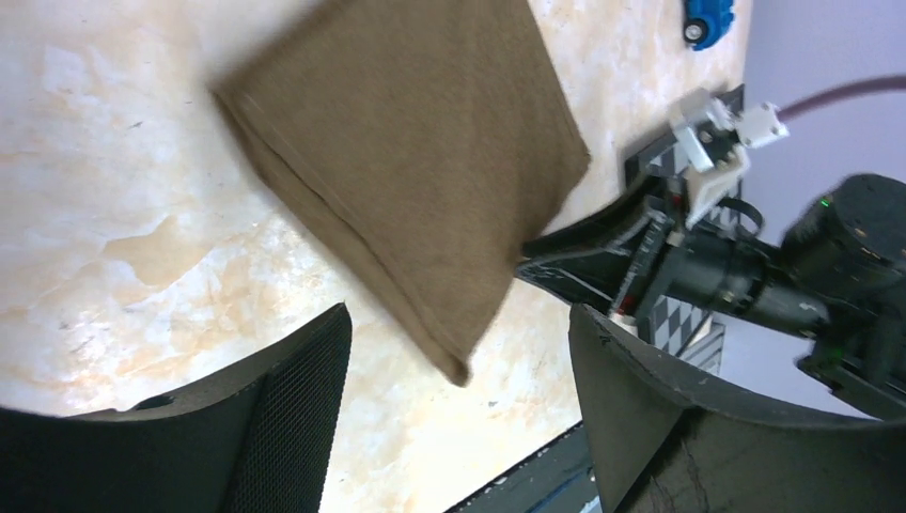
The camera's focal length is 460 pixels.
L/R offset from the jaws to the cloth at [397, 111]: left by 3.9 centimeters
the cloth forward separation from the gripper tips along the gripper's pointing direction: 16.7 centimeters
